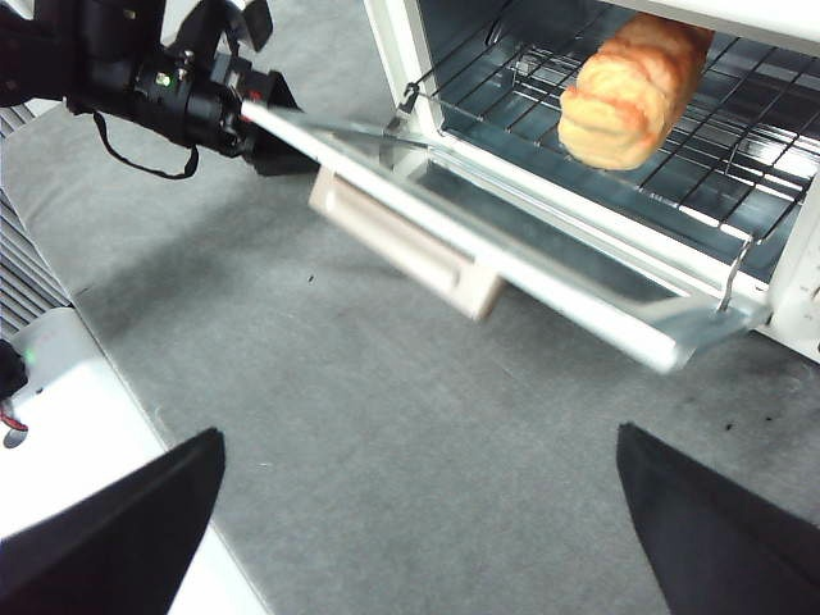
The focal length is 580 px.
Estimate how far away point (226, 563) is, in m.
0.35
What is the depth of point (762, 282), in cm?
30.8
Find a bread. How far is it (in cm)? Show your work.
Position in the image: (627, 91)
Endpoints: (588, 58), (678, 118)
Apparent span = √((678 - 588)² + (118 - 58)²) = 108 px
Physical span ≈ 5.9 cm
Distance = focal length × physical span / apparent span = 580 × 5.9 / 108 = 31.7 cm
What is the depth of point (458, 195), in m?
0.49
